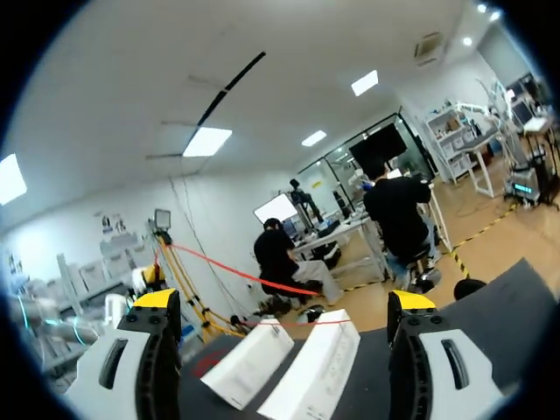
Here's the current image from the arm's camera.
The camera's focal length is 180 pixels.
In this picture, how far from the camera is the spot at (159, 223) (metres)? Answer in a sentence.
Relative to the camera, the spot at (159, 223) sits at a depth of 1.580m.
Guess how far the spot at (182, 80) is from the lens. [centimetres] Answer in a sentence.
The range from the camera to the spot at (182, 80) is 115.3cm.
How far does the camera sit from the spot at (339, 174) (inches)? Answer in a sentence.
The z-distance from the camera to the spot at (339, 174) is 217.2in.
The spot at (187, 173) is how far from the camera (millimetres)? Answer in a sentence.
The spot at (187, 173) sits 2924mm from the camera.
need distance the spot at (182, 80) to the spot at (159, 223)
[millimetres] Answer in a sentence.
The distance of the spot at (182, 80) from the spot at (159, 223) is about 1427mm.
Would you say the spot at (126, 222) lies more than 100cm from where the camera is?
yes
